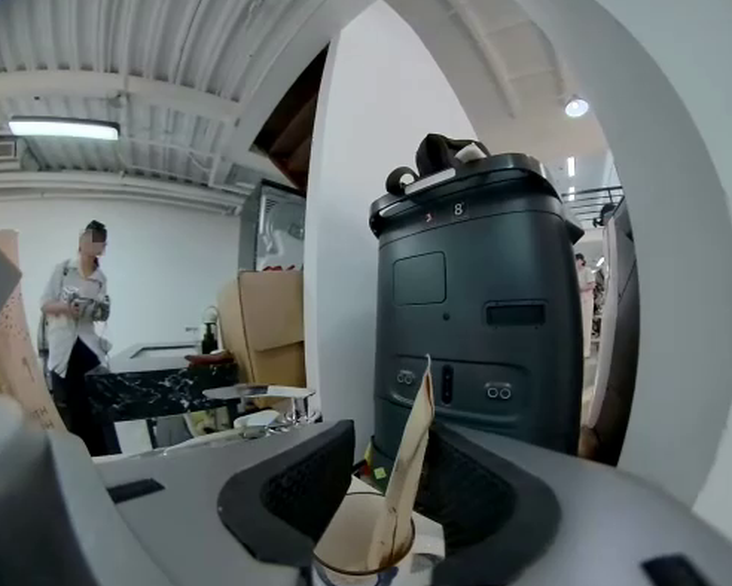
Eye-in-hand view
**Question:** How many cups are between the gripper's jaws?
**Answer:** There is one cup between the jaws.

**Question:** Say whether the spot at pixel 188,240 is located less than 46 inches from the camera that shot this.
**Answer:** no

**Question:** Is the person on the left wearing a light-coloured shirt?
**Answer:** Yes, the person on the left is wearing a light-coloured shirt.

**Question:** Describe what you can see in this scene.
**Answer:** A tall dark machine stands against a white wall, and in front of it the gripper's dark jaws are around a cup with a flat tan item standing in it. To the left, a person in a light shirt and dark trousers stands near a counter with a dark marbled side, with a cardboard box close by. The room has white walls and a ribbed white ceiling with a lit fixture.

**Question:** Distance from the cardboard box at 270,319 to the dark grey machine at 478,311? [inches] Round it. Number only.
**Answer:** 24

